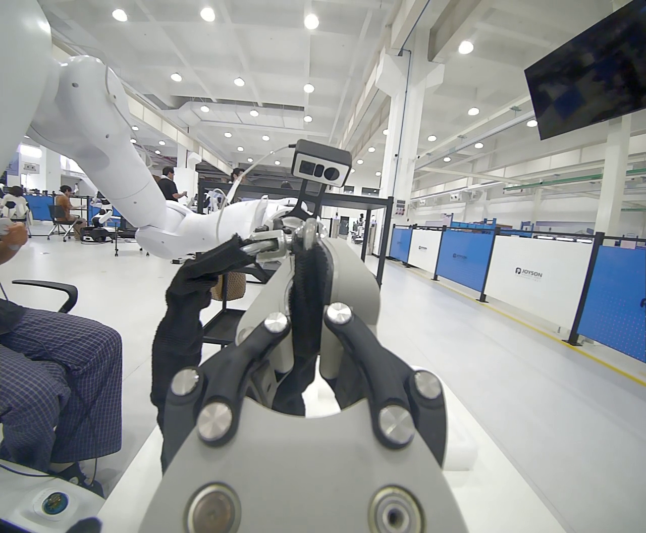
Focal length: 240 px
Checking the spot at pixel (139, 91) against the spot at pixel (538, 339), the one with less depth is the spot at pixel (538, 339).
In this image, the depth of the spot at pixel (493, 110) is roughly four hundred seventy centimetres.
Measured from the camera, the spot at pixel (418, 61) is four hundred ten centimetres away.
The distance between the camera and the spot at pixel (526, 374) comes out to one hundred seventy-seven centimetres.
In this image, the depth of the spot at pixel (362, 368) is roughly seven centimetres.
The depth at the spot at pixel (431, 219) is six hundred thirty-one centimetres.
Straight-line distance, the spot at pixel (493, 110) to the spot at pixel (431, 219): two hundred sixty-eight centimetres.
